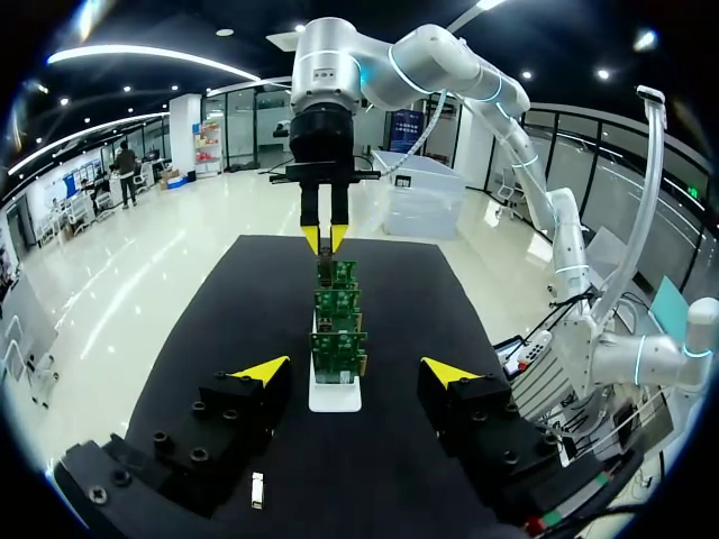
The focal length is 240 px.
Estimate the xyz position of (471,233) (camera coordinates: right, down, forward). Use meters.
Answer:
(1.465, -0.541, 2.906)

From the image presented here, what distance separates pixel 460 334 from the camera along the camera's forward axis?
467 millimetres

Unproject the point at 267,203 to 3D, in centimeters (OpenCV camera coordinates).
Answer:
(-137.2, -101.5, 316.3)

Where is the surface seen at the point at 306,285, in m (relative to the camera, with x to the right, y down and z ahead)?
(-0.134, 0.030, 0.559)

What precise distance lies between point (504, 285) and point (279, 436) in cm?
224.1

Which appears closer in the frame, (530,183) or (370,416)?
(370,416)

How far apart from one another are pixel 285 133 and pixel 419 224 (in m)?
2.33

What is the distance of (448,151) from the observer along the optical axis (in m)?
4.89

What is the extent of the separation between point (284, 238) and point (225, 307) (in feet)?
1.13

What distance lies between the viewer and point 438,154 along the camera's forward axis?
4.93 meters

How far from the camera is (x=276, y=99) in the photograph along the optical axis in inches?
163.96

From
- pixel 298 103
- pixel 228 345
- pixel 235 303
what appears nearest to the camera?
pixel 298 103

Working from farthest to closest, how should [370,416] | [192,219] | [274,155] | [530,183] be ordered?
1. [274,155]
2. [192,219]
3. [530,183]
4. [370,416]

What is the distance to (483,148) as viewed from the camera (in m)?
4.44

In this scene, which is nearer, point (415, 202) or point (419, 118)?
point (415, 202)

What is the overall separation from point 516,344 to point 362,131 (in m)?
5.09

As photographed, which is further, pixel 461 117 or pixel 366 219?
pixel 461 117

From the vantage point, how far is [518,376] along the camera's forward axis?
0.66 meters

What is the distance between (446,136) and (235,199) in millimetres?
4792

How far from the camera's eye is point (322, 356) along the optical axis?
27.7 cm

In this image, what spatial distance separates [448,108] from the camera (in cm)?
441.4

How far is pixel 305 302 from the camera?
0.51 meters

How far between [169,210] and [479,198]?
6231 mm
